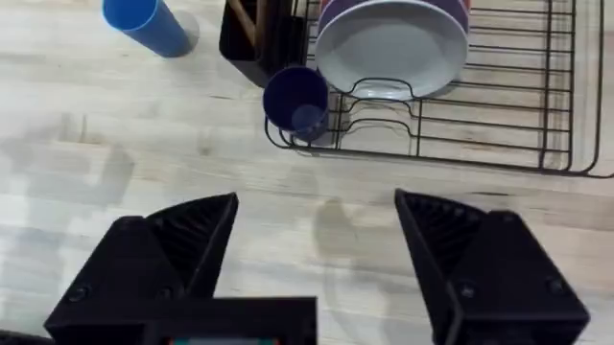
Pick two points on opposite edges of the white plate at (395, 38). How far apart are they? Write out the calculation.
Actual span ~ 17.2 cm
Edges: (316, 49), (467, 49)
Span in pixels = 467 - 316 = 151 px
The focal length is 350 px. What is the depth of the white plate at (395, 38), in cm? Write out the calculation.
Depth = focal length * actual span / span in pixels = 350 * 17.2 / 151 = 39.9 cm
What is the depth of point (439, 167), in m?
0.484
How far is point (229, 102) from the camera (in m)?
0.528
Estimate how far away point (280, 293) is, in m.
0.485
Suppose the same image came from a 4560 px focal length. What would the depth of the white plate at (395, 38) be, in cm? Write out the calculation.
Depth = focal length * actual span / span in pixels = 4560 * 17.2 / 151 = 519.4 cm
